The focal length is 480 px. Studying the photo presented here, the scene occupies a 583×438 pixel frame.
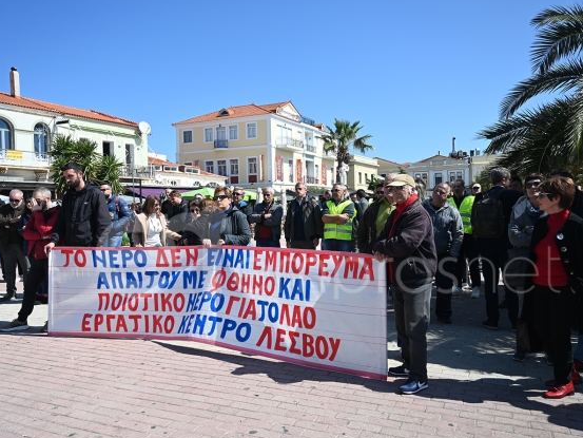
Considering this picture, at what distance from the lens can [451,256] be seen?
23.5ft

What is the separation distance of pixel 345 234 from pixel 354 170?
6743cm

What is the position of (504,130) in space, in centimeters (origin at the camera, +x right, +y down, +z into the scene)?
(434, -180, 980)

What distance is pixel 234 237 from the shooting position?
649 cm

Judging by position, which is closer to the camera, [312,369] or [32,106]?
[312,369]

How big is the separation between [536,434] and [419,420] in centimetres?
80

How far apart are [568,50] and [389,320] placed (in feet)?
18.2

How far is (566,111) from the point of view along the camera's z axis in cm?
817

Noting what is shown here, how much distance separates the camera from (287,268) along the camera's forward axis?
205 inches

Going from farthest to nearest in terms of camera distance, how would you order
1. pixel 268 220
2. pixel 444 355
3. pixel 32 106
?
pixel 32 106 > pixel 268 220 > pixel 444 355

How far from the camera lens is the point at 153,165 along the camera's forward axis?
41990mm

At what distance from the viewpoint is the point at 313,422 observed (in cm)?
365

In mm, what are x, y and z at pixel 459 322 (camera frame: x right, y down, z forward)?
(2370, 1462, 6809)

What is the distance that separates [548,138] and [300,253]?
5.55m

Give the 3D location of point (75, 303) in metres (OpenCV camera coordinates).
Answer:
(-2.84, 1.11, 6.25)

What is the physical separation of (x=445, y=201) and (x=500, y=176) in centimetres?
89

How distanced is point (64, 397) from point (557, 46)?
8.91m

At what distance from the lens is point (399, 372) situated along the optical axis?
474 centimetres

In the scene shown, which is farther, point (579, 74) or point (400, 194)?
point (579, 74)

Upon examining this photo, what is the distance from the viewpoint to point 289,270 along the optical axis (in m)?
5.20

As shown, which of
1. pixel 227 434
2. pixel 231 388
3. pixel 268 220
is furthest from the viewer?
pixel 268 220

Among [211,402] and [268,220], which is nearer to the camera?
[211,402]

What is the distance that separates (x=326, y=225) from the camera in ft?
27.3
